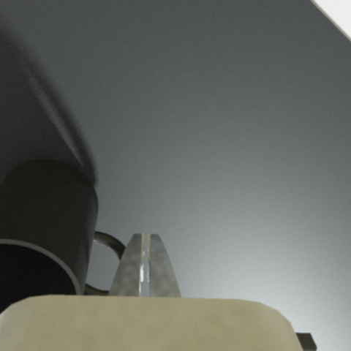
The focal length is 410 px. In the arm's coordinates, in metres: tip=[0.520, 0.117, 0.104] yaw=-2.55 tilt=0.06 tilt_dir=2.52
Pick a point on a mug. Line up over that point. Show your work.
Mug: at (38, 221)
Spot straight below the gripper: (143, 116)
Offset right in the picture ≈ -0.065 m
Offset up in the picture ≈ -0.039 m
Picture right, in the arm's axes = (cos(yaw), sin(yaw)) = (cos(-2.55), sin(-2.55)) = (-0.830, -0.558)
Picture up, in the arm's axes = (-sin(yaw), cos(yaw)) = (0.558, -0.830)
Move = offset right × picture right + offset up × picture up = -0.065 × (-0.830, -0.558) + (-0.039) × (0.558, -0.830) = (0.032, 0.069) m
Target = tip + move = (0.520, 0.117) + (0.032, 0.069) = (0.552, 0.186) m
Distance to move = √(0.032² + 0.069²) = 0.076 m
Lined up before the move (within 0.02 m)? 0.076 ≥ 0.02, so no
